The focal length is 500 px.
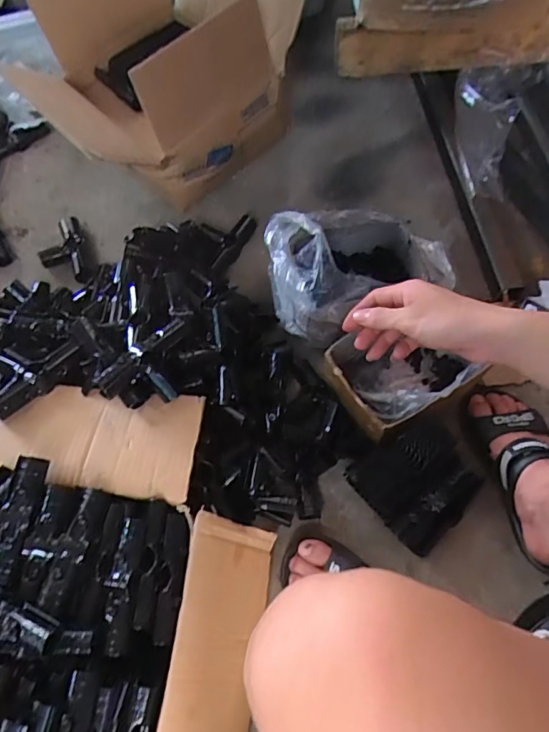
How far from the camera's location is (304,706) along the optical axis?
0.770 ft

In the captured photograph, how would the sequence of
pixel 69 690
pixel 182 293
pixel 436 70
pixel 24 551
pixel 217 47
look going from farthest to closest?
pixel 436 70 > pixel 217 47 > pixel 182 293 > pixel 24 551 > pixel 69 690

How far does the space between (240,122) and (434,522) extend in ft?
2.466

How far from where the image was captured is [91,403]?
0.652 meters

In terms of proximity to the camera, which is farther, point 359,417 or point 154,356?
point 359,417

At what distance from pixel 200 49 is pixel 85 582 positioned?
2.685 ft

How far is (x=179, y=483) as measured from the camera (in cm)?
58.5

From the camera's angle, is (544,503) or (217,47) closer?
(544,503)

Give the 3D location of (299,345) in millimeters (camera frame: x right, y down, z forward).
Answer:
(39, -32, 791)

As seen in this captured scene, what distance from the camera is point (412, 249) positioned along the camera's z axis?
788mm

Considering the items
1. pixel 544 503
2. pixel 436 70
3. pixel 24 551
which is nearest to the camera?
pixel 24 551

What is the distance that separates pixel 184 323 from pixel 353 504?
0.342 metres

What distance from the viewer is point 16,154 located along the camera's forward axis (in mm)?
1071

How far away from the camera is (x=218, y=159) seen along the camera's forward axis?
0.963 m

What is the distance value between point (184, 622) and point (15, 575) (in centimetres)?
18.4

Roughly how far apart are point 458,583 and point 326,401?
0.298m

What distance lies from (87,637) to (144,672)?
2.67 inches

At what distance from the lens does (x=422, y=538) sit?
638mm

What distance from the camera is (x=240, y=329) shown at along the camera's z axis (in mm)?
711

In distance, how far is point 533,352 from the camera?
41.4 cm

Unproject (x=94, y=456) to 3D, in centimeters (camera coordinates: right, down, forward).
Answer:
(-21.8, 11.0, 60.9)

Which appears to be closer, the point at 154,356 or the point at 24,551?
the point at 24,551

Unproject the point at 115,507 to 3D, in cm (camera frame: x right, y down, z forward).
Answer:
(-18.1, 16.2, 57.3)
